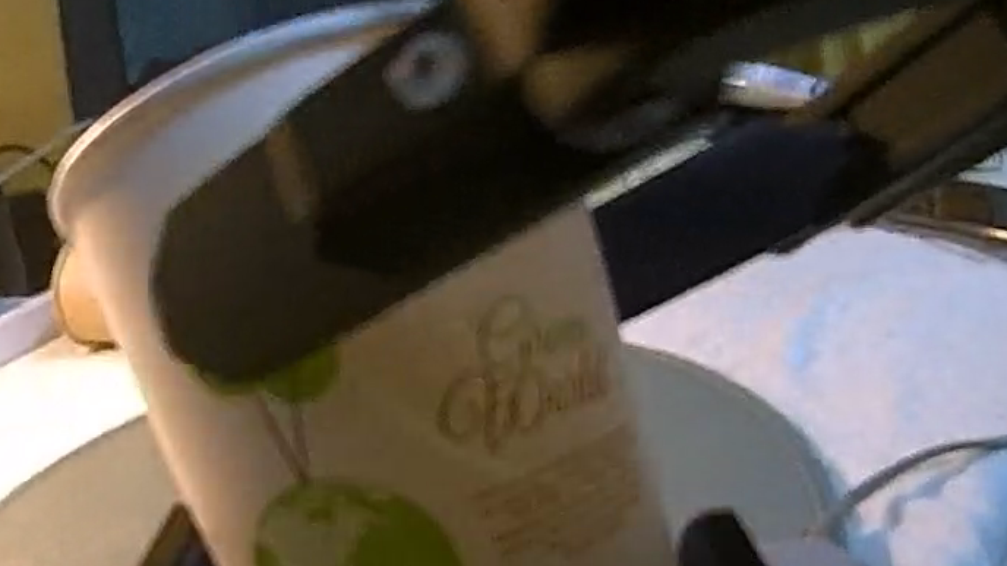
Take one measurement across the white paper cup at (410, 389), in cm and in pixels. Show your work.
Actual span ~ 5.3 cm
Edge pixels: (182, 496), (611, 297)
Apparent span = sqrt((611 - 182)**2 + (496 - 297)**2) = 473 px
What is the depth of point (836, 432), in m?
0.288
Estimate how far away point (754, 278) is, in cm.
43.6
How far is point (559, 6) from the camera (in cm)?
4.6
